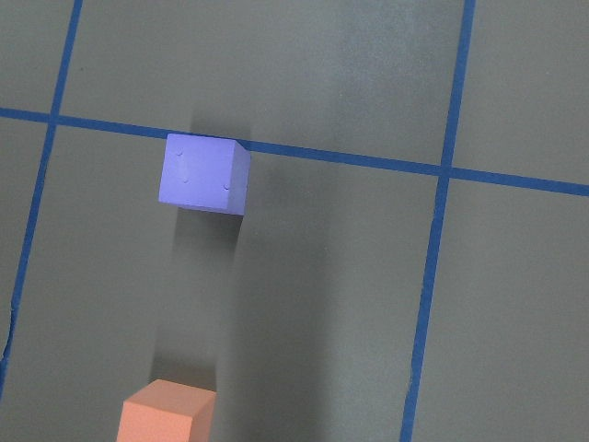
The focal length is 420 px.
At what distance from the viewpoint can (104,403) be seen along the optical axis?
1.366 feet

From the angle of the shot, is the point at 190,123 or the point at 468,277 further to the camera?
the point at 190,123

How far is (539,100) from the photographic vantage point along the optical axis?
15.34 inches

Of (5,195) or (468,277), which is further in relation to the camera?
(5,195)

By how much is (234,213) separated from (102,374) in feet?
0.681

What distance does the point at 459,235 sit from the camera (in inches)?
15.33

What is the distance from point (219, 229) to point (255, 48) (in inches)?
7.30

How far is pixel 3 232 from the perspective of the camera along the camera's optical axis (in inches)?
17.45

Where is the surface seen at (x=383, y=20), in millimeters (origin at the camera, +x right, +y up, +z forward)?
(86, 193, 413)

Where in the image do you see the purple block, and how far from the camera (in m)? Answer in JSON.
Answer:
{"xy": [204, 174], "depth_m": 0.360}

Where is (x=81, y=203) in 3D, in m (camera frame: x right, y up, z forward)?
(-0.219, 0.017, 0.435)

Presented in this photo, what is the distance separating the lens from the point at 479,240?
387 mm

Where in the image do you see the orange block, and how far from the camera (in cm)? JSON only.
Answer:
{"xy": [167, 411], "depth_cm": 34.5}

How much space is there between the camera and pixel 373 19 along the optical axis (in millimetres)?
414

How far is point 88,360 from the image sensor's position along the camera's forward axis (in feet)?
1.383

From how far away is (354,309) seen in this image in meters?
0.395

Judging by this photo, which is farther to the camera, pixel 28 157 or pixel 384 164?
pixel 28 157

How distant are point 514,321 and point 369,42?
0.293m

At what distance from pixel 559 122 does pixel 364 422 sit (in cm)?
32.6
